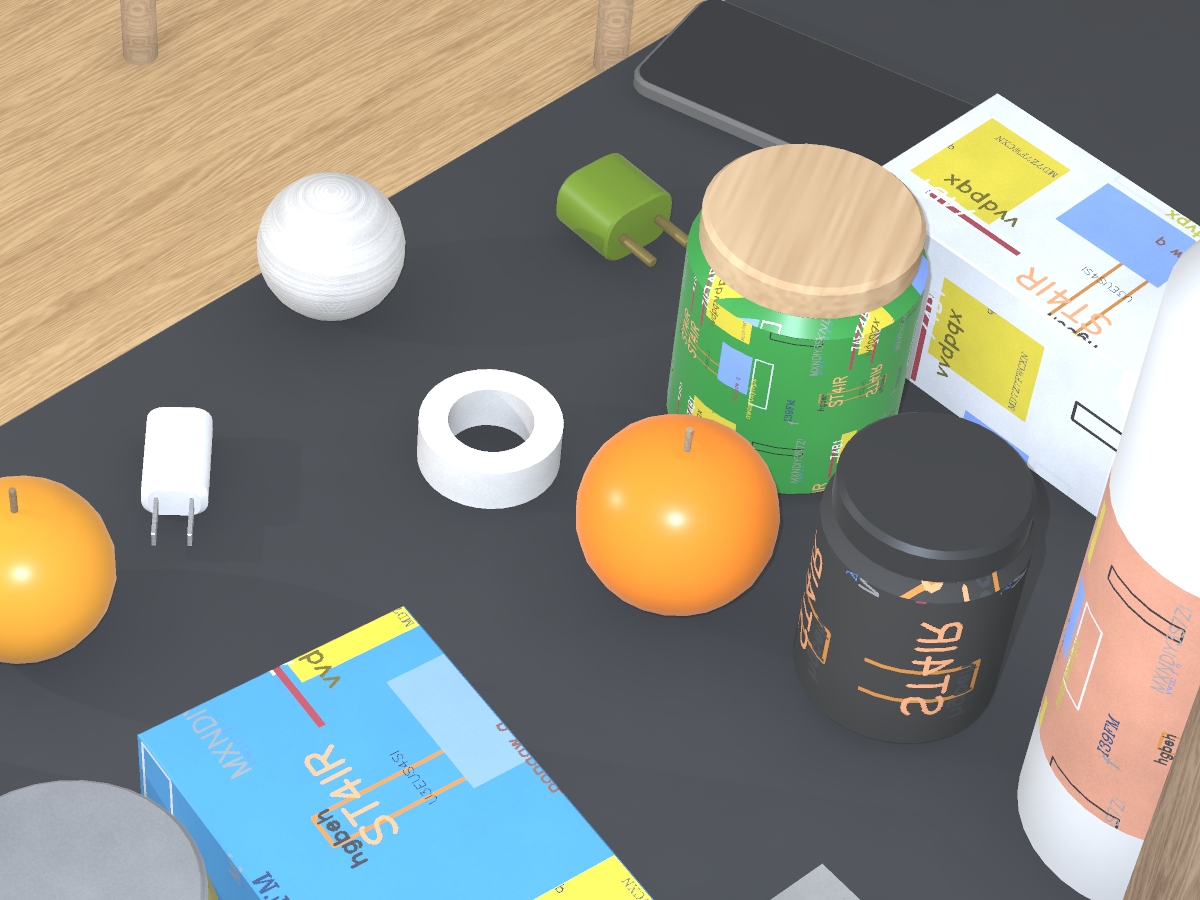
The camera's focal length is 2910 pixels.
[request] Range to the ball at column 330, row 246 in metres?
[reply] ~1.086 metres.
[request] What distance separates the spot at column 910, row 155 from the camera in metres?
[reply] ~1.107 metres.
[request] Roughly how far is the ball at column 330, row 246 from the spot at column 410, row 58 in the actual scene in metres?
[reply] ~1.301 metres.
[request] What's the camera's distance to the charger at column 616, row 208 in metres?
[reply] ~1.146 metres.
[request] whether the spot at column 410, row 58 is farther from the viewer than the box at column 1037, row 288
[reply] Yes.
